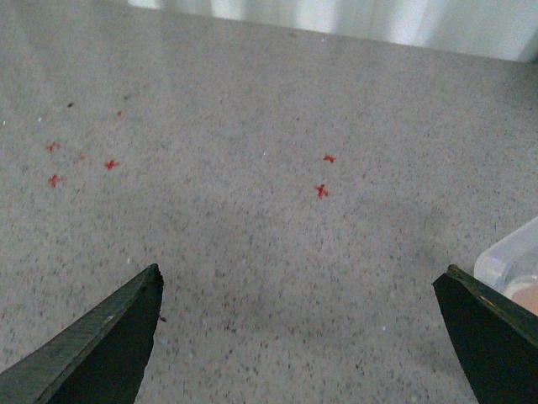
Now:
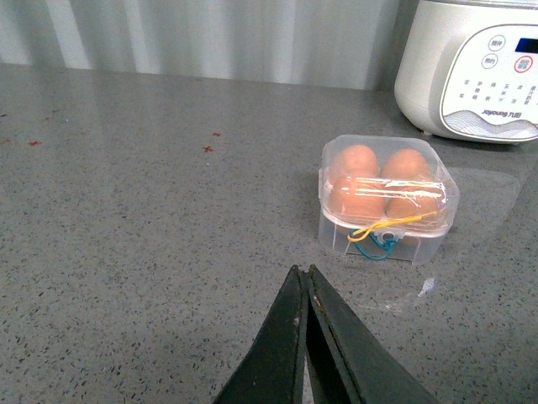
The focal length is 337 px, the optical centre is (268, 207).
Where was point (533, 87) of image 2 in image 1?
out of view
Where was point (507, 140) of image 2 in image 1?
out of view
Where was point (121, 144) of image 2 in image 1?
[212, 171]
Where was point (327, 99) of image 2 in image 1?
[464, 83]
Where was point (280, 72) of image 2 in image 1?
[401, 30]
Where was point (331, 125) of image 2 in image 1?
[478, 145]
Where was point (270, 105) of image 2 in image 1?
[389, 94]
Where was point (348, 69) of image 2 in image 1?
[500, 31]
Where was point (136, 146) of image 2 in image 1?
[231, 178]
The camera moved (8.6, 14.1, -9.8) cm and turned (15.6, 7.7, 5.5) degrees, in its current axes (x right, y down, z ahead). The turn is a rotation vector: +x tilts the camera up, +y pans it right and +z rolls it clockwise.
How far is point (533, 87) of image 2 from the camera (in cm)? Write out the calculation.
Match in image 1: out of view, so can't triangulate
Depth ≈ 40.1 cm
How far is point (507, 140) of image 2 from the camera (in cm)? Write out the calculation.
Match in image 1: out of view, so can't triangulate
Depth ≈ 43.9 cm
